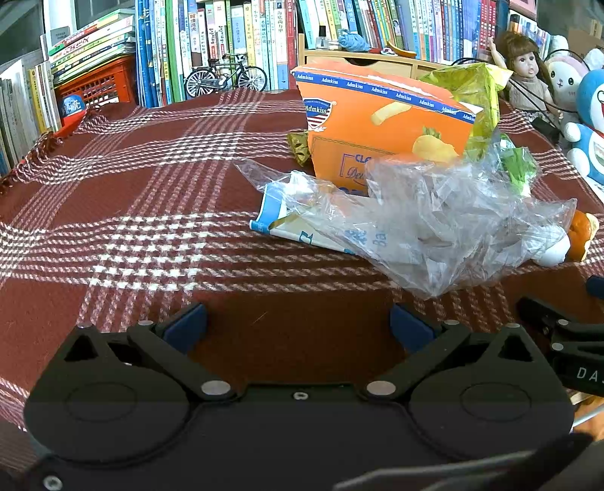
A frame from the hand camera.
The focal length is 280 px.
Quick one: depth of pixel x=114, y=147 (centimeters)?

32.8 cm

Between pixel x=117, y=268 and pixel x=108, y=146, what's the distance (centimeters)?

27.5 cm

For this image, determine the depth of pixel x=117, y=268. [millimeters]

169 mm

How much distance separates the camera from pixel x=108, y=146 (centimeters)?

33.3 cm

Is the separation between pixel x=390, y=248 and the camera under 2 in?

No

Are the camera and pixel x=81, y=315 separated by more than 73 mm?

Yes

